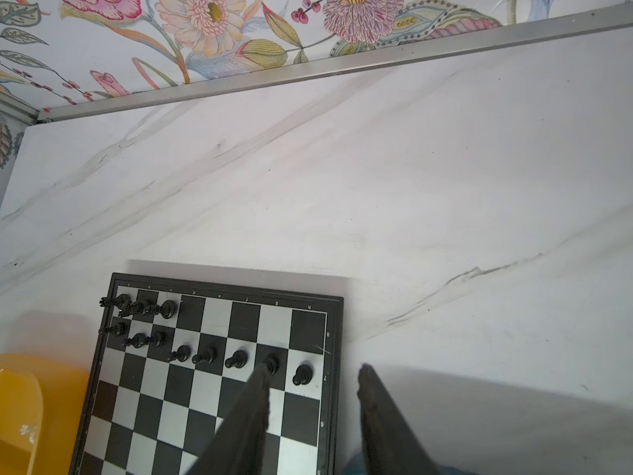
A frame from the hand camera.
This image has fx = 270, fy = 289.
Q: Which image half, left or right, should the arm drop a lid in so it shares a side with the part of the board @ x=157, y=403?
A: Left
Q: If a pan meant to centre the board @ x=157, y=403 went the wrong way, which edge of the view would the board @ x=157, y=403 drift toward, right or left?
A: Left
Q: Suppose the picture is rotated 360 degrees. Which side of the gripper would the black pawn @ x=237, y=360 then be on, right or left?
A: Left
